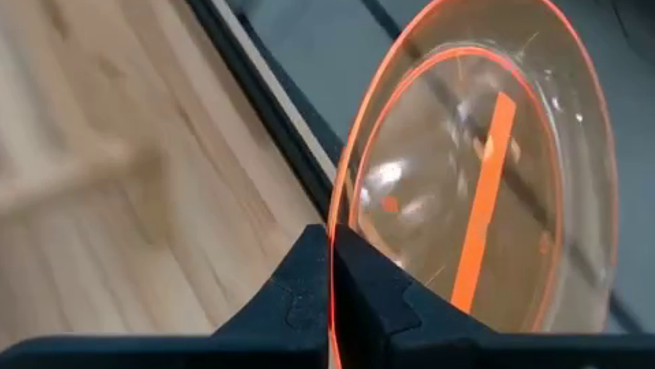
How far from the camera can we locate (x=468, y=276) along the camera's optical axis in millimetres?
162

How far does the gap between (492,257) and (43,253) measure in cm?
33.4

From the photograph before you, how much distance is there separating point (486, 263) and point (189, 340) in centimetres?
14.9

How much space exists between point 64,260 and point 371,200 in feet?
1.00

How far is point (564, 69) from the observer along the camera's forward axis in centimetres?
18.3

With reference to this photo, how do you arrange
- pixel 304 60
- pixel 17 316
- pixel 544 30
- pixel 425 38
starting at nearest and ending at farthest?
pixel 425 38 < pixel 544 30 < pixel 17 316 < pixel 304 60

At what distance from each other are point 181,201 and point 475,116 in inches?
11.51

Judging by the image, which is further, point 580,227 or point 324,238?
point 580,227

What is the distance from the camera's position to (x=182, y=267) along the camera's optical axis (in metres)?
0.36

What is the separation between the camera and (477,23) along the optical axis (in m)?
0.16

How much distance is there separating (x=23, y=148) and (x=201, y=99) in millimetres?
167

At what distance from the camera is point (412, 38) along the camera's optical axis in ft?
0.47

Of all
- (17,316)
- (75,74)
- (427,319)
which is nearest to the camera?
(427,319)

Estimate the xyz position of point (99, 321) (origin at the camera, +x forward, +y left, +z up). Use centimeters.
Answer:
(32.9, 17.5, -10.6)

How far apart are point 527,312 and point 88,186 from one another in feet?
1.14

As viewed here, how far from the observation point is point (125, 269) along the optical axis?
1.148ft

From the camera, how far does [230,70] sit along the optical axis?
46.1cm

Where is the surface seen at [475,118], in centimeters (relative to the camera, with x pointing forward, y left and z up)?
(16.3, -5.3, 2.4)

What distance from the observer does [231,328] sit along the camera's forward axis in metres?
0.06

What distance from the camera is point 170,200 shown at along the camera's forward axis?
1.263 ft

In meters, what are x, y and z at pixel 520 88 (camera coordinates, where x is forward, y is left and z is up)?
(0.176, -0.074, 0.037)

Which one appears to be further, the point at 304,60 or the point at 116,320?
the point at 304,60

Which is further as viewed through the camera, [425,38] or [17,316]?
[17,316]
